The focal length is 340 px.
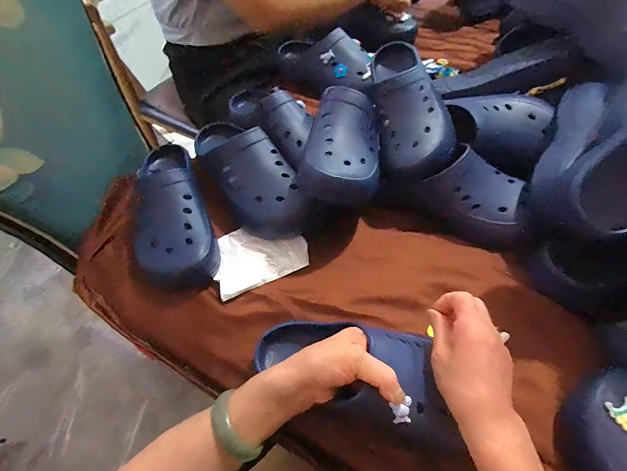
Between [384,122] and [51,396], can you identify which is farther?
[51,396]

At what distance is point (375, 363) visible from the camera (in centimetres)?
30.7

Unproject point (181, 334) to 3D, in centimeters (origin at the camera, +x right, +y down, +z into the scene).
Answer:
(-17.6, 13.2, 44.9)

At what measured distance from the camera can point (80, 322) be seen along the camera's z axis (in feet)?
3.537

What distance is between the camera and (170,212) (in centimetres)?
48.7

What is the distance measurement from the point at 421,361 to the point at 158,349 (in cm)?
33.0

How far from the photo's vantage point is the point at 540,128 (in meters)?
0.515

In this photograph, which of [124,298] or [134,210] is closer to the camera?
[124,298]

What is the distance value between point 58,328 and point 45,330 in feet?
0.172

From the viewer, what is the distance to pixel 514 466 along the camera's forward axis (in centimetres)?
26.4

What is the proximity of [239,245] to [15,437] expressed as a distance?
101.3 cm

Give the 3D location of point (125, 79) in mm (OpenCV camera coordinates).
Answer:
(-718, -597, 1290)

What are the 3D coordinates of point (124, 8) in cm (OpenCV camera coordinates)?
(-82.5, -99.1, 147.4)

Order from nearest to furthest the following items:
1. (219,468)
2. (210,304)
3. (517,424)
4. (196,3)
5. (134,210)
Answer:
(517,424) → (219,468) → (210,304) → (134,210) → (196,3)

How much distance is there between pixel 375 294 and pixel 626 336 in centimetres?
26.9

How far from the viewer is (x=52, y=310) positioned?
1.120 m

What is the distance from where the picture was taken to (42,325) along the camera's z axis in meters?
1.114

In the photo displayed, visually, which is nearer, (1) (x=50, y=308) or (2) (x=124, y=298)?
(2) (x=124, y=298)

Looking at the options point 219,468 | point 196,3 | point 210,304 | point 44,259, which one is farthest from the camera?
point 44,259

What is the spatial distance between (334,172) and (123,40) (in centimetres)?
175.6

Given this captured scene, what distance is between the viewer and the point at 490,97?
0.537 metres

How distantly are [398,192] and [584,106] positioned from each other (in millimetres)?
281

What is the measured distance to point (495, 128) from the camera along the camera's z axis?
20.76 inches
